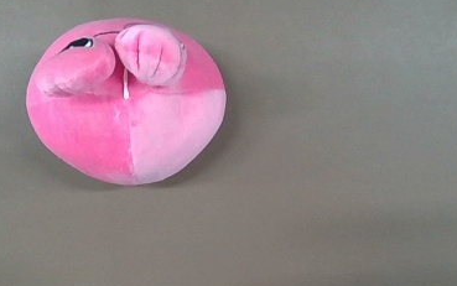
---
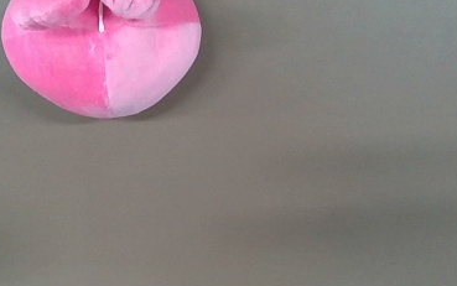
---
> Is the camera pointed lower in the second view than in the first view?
yes
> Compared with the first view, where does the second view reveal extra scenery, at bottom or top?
bottom
